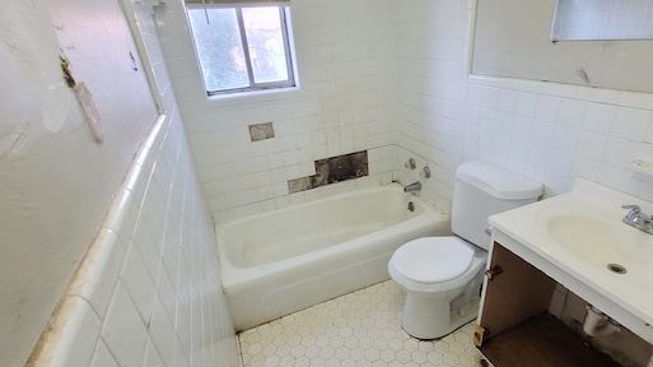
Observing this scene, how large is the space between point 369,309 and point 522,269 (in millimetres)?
891

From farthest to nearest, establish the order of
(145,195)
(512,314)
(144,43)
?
(512,314)
(144,43)
(145,195)

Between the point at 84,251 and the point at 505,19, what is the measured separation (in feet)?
5.66

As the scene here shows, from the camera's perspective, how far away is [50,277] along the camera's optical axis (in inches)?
14.0

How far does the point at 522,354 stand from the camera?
1404mm

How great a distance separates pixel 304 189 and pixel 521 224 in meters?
1.63

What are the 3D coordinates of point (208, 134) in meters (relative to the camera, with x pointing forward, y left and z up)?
(2.19, 0.73, 0.30)

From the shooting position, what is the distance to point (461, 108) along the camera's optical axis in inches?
73.3

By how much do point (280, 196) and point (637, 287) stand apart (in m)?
2.03

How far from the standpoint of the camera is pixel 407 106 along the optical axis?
2.38m

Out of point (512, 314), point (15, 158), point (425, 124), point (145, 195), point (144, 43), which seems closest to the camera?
point (15, 158)

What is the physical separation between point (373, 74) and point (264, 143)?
0.91 metres

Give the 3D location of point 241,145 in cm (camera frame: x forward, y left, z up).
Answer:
(227, 55, 24)

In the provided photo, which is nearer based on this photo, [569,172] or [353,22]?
[569,172]

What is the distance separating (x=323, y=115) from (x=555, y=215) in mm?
1602

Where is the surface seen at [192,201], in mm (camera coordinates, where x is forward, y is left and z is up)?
(1430, 540, -78)

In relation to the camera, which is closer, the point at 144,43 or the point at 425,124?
the point at 144,43

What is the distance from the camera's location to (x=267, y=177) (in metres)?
2.40

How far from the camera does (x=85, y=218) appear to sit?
0.46 metres

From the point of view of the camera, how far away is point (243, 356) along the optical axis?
1.75 metres

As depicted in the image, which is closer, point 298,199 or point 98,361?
point 98,361

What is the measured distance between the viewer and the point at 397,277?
1608 mm

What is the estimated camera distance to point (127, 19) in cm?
114
